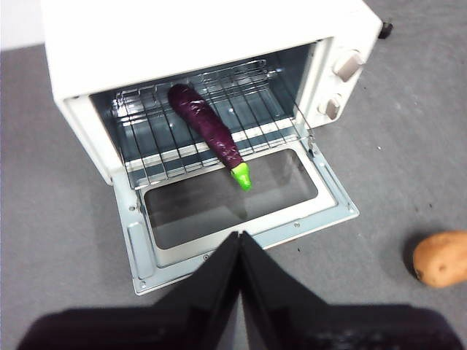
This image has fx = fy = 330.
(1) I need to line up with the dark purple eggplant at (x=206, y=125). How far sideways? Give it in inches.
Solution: 1.6 in to the left
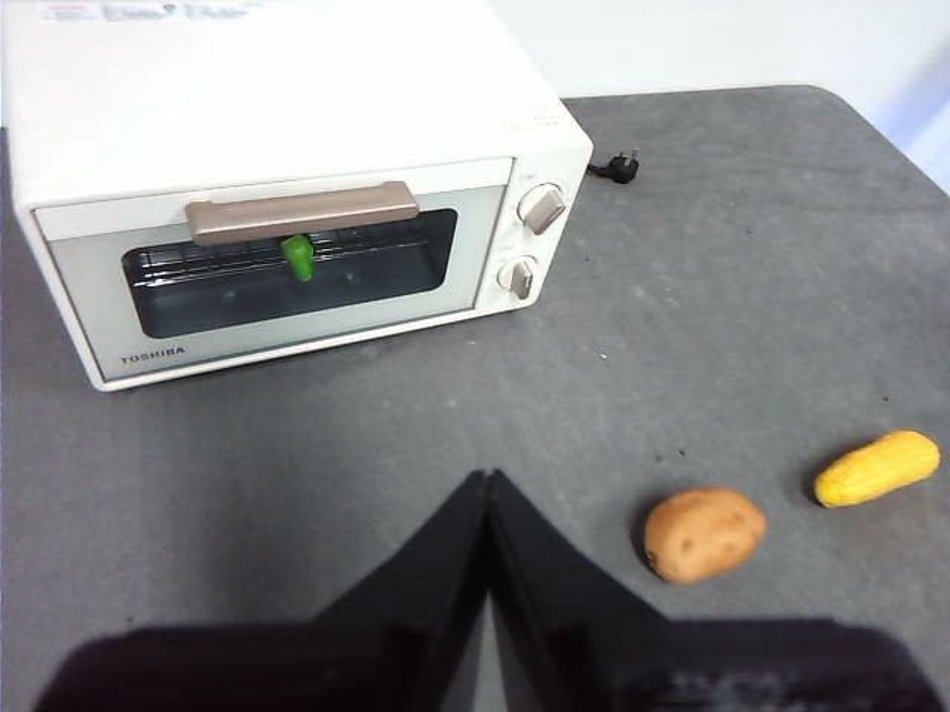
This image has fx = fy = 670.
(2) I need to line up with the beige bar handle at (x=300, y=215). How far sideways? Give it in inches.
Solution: 4.4 in to the left
